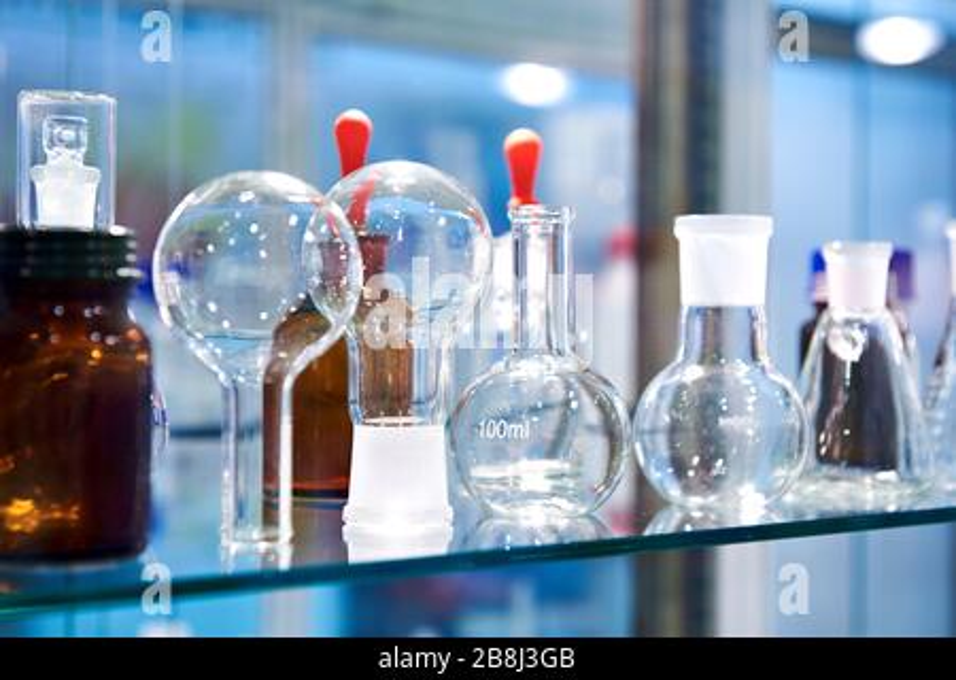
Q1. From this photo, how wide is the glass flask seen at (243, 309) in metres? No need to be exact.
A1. 0.06

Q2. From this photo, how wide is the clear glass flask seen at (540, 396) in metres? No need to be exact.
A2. 0.06

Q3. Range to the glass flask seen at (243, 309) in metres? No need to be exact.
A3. 0.68

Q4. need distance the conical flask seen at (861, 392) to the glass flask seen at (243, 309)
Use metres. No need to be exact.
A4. 0.28

